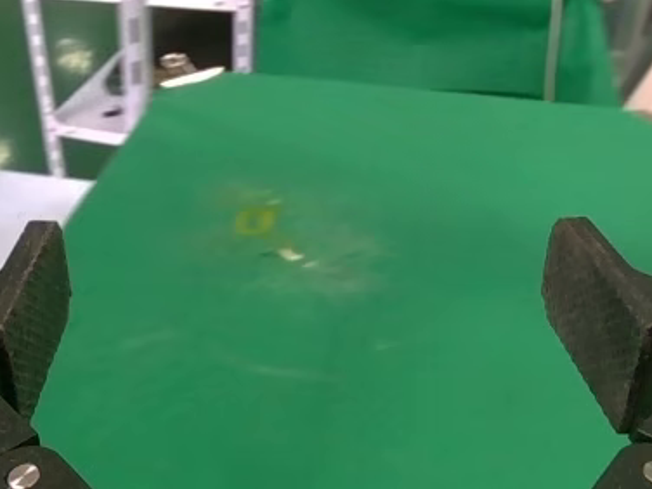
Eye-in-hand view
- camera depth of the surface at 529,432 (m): 0.501
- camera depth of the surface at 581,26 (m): 1.279
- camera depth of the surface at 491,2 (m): 1.291
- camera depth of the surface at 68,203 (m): 0.817
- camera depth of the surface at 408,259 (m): 0.623
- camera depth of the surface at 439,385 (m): 0.523
